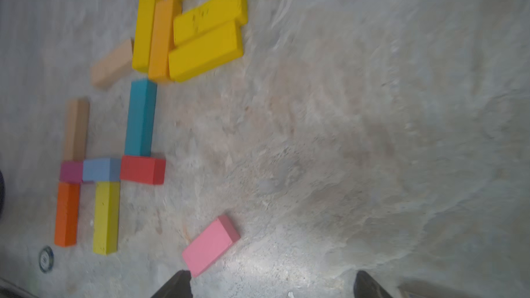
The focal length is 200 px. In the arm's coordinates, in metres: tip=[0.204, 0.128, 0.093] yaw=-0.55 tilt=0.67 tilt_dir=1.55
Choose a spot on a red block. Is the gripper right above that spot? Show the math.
Red block: pixel (142, 168)
Where the gripper would land: (306, 238)
Gap right in the image ≈ -0.195 m
Gap up in the image ≈ 0.061 m
Image right, in the arm's axes = (cos(yaw), sin(yaw)) = (cos(-0.55), sin(-0.55)) = (0.853, -0.523)
Image up, in the arm's axes = (-sin(yaw), cos(yaw)) = (0.523, 0.853)
Move = gap right × image right + gap up × image up = -0.195 × (0.853, -0.523) + 0.061 × (0.523, 0.853) = (-0.134, 0.154) m
Target = tip + move = (0.204, 0.128) + (-0.134, 0.154) = (0.070, 0.282) m
Length of the move = √((-0.134)² + 0.154²) = 0.204 m
Lined up (within 0.02 m)? 0.204 ≥ 0.02, so no
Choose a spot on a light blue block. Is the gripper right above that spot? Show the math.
Light blue block: pixel (144, 87)
Where the gripper would land: (306, 238)
Gap right in the image ≈ -0.199 m
Gap up in the image ≈ 0.156 m
Image right, in the arm's axes = (cos(yaw), sin(yaw)) = (cos(-0.55), sin(-0.55)) = (0.853, -0.523)
Image up, in the arm's axes = (-sin(yaw), cos(yaw)) = (0.523, 0.853)
Move = gap right × image right + gap up × image up = -0.199 × (0.853, -0.523) + 0.156 × (0.523, 0.853) = (-0.088, 0.237) m
Target = tip + move = (0.204, 0.128) + (-0.088, 0.237) = (0.116, 0.365) m
Length of the move = √((-0.088)² + 0.237²) = 0.253 m
Lined up (within 0.02 m)? 0.253 ≥ 0.02, so no
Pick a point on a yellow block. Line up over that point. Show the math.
Yellow block: pixel (107, 196)
Where the gripper would land: (306, 238)
Gap right in the image ≈ -0.261 m
Gap up in the image ≈ 0.029 m
Image right, in the arm's axes = (cos(yaw), sin(yaw)) = (cos(-0.55), sin(-0.55)) = (0.853, -0.523)
Image up, in the arm's axes = (-sin(yaw), cos(yaw)) = (0.523, 0.853)
Move = gap right × image right + gap up × image up = -0.261 × (0.853, -0.523) + 0.029 × (0.523, 0.853) = (-0.207, 0.161) m
Target = tip + move = (0.204, 0.128) + (-0.207, 0.161) = (-0.003, 0.289) m
Length of the move = √((-0.207)² + 0.161²) = 0.262 m
Lined up before moving (within 0.02 m)? 0.262 ≥ 0.02, so no
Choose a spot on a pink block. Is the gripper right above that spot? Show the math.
Pink block: pixel (219, 236)
Where the gripper would land: (306, 238)
Gap right in the image ≈ -0.084 m
Gap up in the image ≈ -0.003 m
Image right, in the arm's axes = (cos(yaw), sin(yaw)) = (cos(-0.55), sin(-0.55)) = (0.853, -0.523)
Image up, in the arm's axes = (-sin(yaw), cos(yaw)) = (0.523, 0.853)
Move = gap right × image right + gap up × image up = -0.084 × (0.853, -0.523) + (-0.003) × (0.523, 0.853) = (-0.073, 0.041) m
Target = tip + move = (0.204, 0.128) + (-0.073, 0.041) = (0.131, 0.169) m
Length of the move = √((-0.073)² + 0.041²) = 0.084 m
Lined up (within 0.02 m)? 0.084 ≥ 0.02, so no
